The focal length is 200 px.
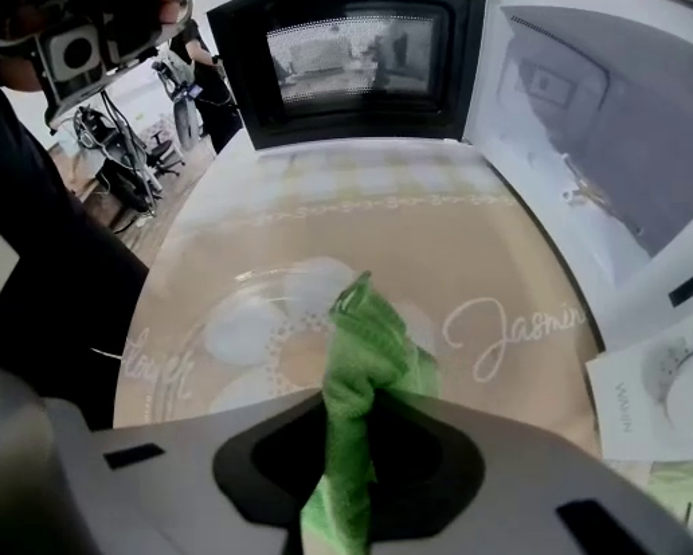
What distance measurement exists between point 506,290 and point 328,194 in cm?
21.3

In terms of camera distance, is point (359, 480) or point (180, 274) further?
point (180, 274)

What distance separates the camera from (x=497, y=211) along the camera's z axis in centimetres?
19.9

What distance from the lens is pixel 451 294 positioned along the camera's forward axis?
15.1 cm

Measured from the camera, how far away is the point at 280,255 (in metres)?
0.190

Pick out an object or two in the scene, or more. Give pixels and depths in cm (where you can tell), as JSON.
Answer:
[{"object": "microwave", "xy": [629, 136]}, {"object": "bunched green cloth", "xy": [371, 346], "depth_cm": 9.7}, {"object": "glass plate", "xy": [190, 339]}]

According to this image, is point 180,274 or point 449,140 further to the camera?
point 449,140

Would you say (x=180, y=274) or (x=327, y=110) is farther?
(x=327, y=110)

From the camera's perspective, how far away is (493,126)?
0.728ft

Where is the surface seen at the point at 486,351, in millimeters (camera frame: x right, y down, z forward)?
(101, 52, 123)

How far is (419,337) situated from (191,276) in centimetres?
23.1

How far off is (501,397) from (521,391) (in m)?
0.018

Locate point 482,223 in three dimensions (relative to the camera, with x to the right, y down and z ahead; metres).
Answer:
(0.145, -0.059, 0.190)

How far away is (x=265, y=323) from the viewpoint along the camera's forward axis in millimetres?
153

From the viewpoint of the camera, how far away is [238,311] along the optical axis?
16.2cm

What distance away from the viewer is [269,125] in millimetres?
276

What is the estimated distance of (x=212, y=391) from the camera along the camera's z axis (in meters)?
0.126

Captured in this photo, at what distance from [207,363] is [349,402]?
4.96 inches
